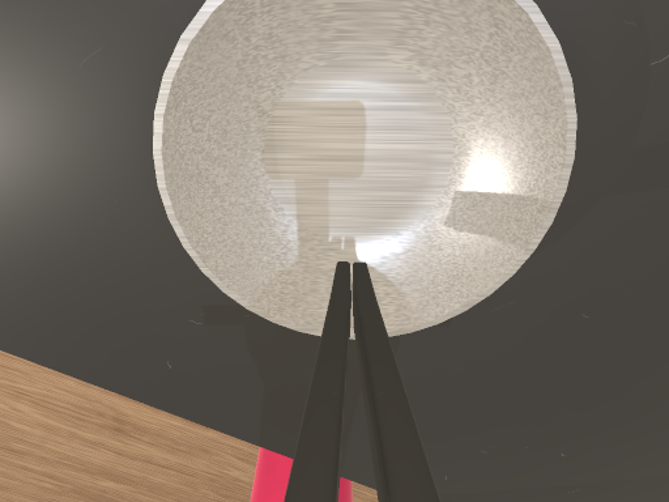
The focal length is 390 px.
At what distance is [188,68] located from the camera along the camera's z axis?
12.7 cm

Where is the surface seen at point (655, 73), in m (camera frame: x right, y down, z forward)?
(0.128, -0.071, 0.156)

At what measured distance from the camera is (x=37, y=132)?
0.553ft

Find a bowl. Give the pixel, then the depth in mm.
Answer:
(363, 150), 168 mm

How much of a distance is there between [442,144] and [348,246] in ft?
0.208

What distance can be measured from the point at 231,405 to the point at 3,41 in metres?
0.222

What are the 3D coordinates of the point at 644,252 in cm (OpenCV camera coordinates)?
(15.8, 0.1, 20.0)

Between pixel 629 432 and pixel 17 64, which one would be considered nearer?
pixel 17 64

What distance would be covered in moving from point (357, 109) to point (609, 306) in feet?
0.584

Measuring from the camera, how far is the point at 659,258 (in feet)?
0.660

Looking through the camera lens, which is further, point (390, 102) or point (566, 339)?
point (566, 339)

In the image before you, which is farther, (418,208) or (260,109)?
(418,208)

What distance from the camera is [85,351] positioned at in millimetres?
236

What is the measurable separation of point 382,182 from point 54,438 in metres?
1.761

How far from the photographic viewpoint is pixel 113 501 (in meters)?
1.637

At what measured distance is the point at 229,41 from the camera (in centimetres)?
13.0

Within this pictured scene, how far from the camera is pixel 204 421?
0.270 m

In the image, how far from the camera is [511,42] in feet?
0.420
